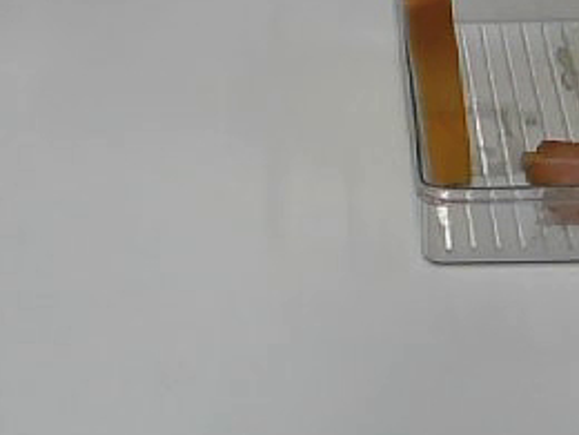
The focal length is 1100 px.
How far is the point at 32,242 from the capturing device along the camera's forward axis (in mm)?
492

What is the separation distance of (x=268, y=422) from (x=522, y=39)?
27.5cm

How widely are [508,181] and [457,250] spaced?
5.5 cm

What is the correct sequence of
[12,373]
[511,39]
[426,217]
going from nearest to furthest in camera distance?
[12,373] < [426,217] < [511,39]

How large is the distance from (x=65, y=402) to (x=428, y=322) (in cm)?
15.1

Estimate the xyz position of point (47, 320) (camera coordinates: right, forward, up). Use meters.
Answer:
(-0.100, 0.460, -0.043)

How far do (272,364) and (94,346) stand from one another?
7.3 centimetres

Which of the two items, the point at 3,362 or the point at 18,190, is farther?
the point at 18,190

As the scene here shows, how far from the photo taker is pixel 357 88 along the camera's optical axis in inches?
22.23

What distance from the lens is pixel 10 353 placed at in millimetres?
448

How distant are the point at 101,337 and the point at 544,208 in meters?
0.193

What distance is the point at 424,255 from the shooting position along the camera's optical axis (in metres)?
0.484

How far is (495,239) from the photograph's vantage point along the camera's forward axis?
47.6cm

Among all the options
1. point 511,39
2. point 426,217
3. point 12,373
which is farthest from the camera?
point 511,39

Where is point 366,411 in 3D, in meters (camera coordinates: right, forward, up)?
(0.030, 0.425, -0.076)

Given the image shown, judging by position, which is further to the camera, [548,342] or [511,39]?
[511,39]

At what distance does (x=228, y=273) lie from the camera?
478 mm

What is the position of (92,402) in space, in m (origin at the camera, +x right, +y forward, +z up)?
(-0.077, 0.430, -0.073)

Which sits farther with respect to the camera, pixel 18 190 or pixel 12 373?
pixel 18 190

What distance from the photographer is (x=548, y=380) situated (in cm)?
43.4

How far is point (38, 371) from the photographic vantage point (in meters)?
0.441

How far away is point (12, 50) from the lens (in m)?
0.590

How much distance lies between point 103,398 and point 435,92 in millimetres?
187
